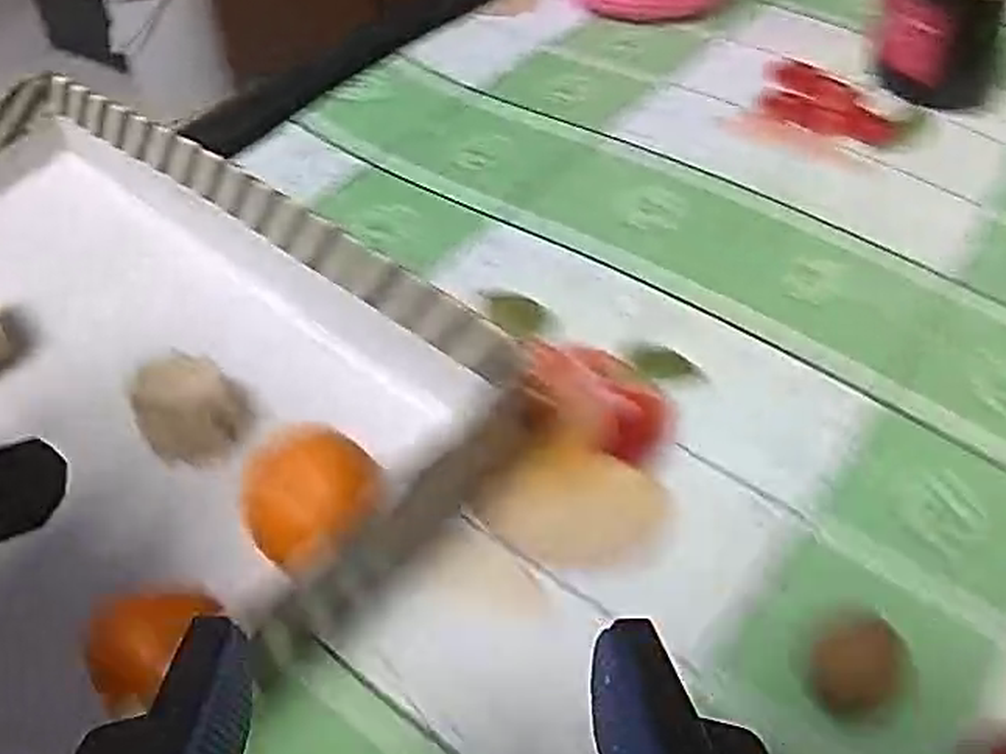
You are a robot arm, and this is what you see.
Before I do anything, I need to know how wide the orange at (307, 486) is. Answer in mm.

It measures about 31 millimetres.

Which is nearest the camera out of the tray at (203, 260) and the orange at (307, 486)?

The orange is closest.

